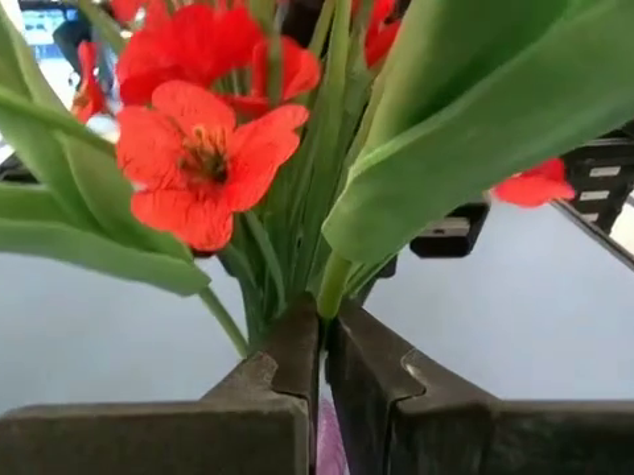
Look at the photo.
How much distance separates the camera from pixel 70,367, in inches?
12.8 in.

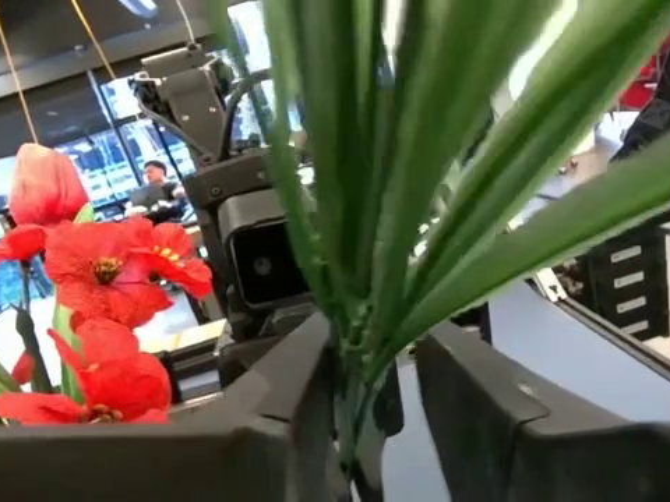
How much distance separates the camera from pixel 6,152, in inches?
142.2 in.

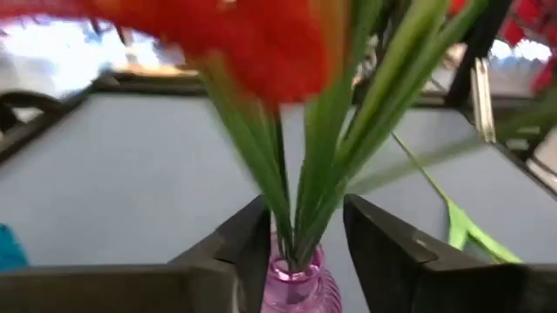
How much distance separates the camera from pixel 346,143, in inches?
3.0 in.

